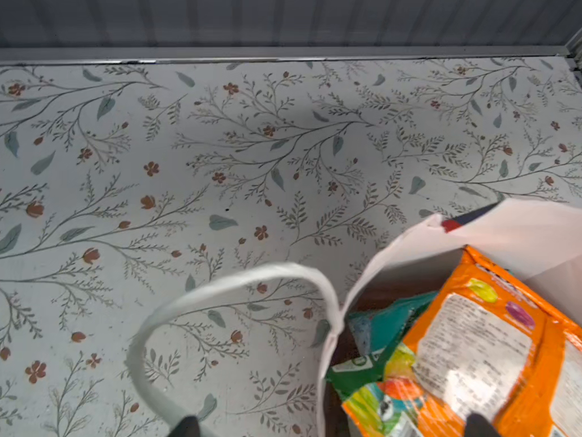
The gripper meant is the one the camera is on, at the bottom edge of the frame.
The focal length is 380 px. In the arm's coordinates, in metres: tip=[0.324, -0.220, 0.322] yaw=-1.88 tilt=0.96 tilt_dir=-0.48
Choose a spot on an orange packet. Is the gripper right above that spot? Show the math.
Orange packet: at (491, 355)
Spot straight below the gripper: (254, 429)
Error right in the picture ≈ 0.104 m
Error up in the picture ≈ 0.031 m
Picture right, in the arm's axes = (cos(yaw), sin(yaw)) = (cos(-1.88), sin(-1.88)) = (-0.304, -0.953)
Picture up, in the arm's axes = (-sin(yaw), cos(yaw)) = (0.953, -0.304)
Move = error right × picture right + error up × picture up = 0.104 × (-0.304, -0.953) + 0.031 × (0.953, -0.304) = (-0.002, -0.109) m
Goal = tip + move = (0.324, -0.220) + (-0.002, -0.109) = (0.322, -0.329) m
Distance to move = √((-0.002)² + (-0.109)²) = 0.109 m
Lined up (within 0.02 m)? 0.109 ≥ 0.02, so no
